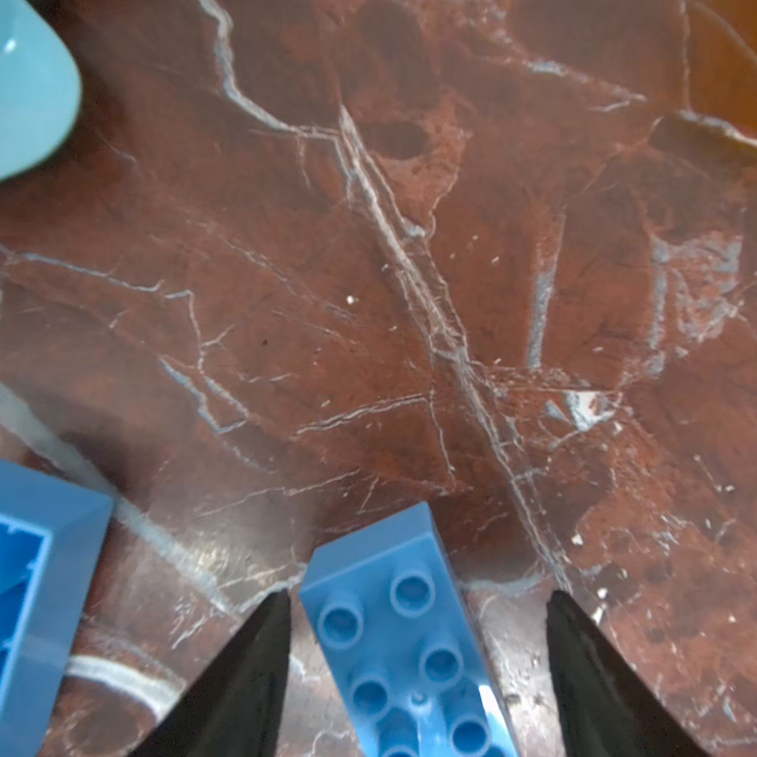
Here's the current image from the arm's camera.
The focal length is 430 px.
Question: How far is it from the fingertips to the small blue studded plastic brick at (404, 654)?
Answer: 7 millimeters

